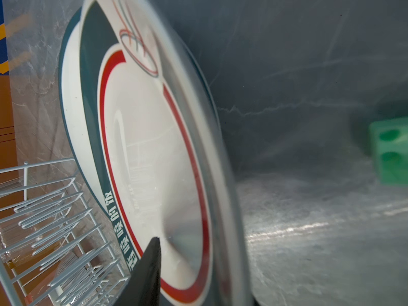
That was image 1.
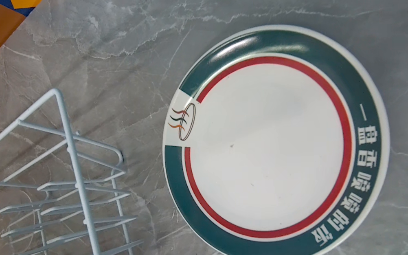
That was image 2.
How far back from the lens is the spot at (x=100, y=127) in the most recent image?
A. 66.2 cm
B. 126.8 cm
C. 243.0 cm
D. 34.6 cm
D

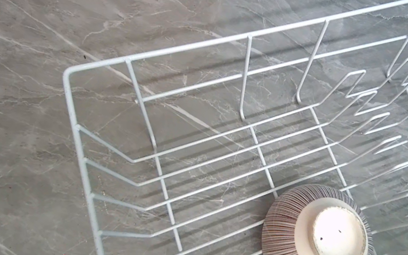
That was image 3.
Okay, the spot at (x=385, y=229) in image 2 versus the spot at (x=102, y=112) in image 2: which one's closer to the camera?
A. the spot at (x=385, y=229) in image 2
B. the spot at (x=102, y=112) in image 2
A

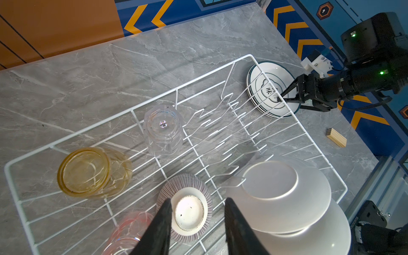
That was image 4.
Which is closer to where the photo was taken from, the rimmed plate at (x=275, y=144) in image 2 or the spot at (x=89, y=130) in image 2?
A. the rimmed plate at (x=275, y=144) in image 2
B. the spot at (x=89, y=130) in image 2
A

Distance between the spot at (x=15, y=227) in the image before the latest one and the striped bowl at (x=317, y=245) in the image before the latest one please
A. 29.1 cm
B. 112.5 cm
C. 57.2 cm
A

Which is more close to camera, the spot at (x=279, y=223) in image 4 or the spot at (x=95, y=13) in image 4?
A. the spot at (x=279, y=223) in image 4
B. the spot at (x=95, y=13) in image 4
A

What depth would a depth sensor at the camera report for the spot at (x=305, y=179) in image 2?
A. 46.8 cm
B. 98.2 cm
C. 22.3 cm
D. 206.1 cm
C

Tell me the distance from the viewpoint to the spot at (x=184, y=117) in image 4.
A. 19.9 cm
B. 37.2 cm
B

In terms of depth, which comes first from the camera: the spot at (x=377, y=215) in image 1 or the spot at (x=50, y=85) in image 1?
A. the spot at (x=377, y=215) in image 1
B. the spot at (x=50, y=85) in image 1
A

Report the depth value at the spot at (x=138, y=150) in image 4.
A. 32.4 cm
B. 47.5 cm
A

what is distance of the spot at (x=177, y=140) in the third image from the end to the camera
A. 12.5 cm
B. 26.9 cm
B

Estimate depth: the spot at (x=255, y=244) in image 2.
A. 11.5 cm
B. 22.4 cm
B

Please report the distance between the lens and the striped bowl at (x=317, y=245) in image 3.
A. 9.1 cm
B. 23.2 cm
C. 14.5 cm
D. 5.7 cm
B

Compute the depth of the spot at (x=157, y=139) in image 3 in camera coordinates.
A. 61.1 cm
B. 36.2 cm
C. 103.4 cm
B

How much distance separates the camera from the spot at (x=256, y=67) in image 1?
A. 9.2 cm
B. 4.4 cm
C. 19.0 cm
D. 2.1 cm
A

